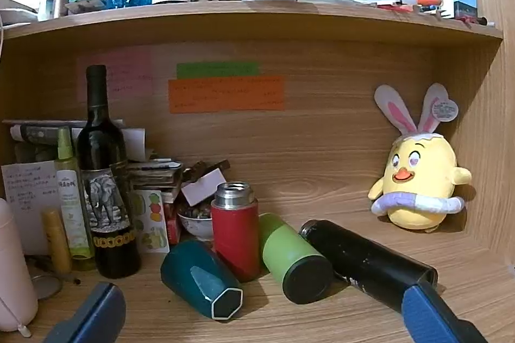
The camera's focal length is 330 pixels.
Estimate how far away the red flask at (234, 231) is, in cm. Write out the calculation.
True size ≈ 5.7 cm
Edges: (213, 232), (258, 231)
Size in the image = √((258 - 213)² + (232 - 231)²) = 45 px
Depth = focal length × true size / size in the image = 330 × 5.7 / 45 = 41.8 cm
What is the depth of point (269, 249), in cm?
43.1
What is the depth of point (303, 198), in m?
0.66
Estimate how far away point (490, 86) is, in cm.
44.7
